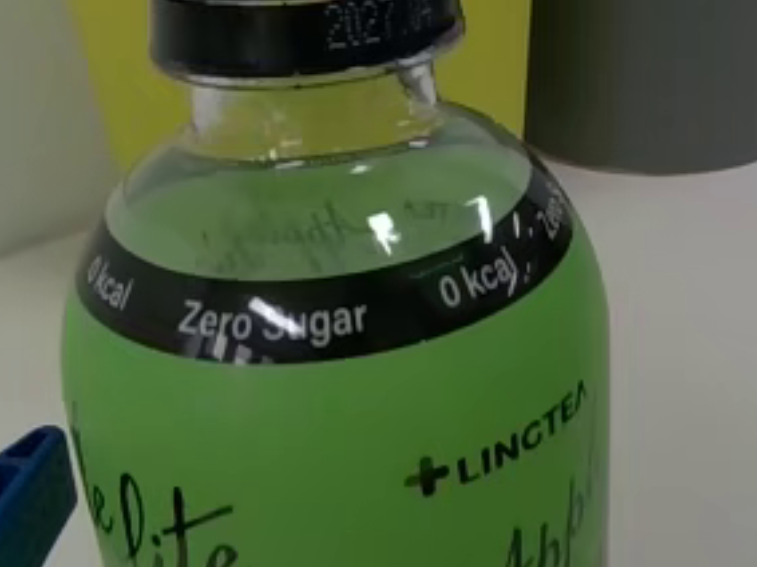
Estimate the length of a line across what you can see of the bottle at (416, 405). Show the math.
True span ≈ 5.8 cm
Edge pixels: (68, 405), (605, 405)
Apparent span = 605 − 68 = 537 px
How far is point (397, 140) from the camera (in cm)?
10.7
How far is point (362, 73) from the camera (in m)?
0.10
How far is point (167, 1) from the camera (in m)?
0.10
